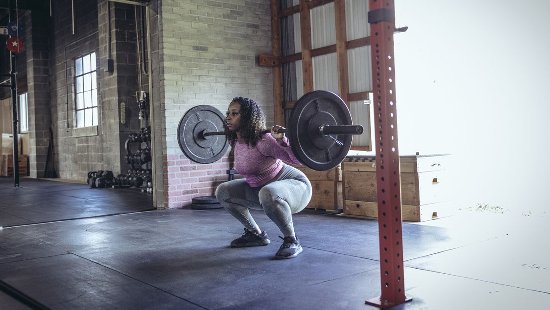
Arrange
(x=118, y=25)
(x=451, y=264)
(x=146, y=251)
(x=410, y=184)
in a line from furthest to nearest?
(x=118, y=25)
(x=410, y=184)
(x=146, y=251)
(x=451, y=264)

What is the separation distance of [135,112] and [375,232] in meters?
6.76

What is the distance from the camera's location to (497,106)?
485 cm

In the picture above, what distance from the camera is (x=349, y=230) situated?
4526mm

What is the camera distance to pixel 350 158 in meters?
5.29

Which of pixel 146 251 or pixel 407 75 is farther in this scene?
pixel 407 75

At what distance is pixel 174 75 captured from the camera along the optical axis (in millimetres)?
6302

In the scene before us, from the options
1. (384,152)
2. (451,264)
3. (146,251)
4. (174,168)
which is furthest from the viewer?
(174,168)

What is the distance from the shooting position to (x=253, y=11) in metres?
7.08

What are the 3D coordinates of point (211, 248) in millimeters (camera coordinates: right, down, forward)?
(-489, 726, 3903)

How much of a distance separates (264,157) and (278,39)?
399cm

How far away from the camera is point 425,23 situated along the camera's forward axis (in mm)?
5387

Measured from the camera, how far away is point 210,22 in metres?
6.65

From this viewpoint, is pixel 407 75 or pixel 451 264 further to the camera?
pixel 407 75

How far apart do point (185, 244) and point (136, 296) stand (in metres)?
1.40

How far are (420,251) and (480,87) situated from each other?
2.21m

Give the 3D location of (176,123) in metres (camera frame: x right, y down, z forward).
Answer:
(-1.23, -0.40, 6.32)

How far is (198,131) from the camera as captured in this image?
4.44 meters

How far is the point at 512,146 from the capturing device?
4.74 metres

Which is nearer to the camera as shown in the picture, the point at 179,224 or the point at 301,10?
the point at 179,224

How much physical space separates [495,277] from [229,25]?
503 centimetres

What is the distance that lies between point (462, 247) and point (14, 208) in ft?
18.8

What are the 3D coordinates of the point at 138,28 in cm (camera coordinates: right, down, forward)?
(-263, -242, 968)
